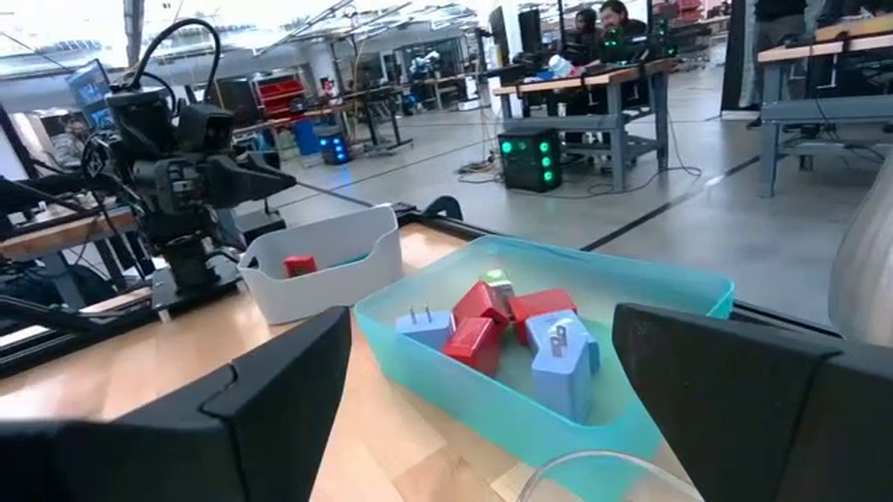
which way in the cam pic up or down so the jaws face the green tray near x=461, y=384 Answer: down
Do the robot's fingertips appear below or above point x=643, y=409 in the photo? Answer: above
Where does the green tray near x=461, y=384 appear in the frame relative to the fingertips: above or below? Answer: below
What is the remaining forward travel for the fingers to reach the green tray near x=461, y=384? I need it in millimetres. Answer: 160 millimeters
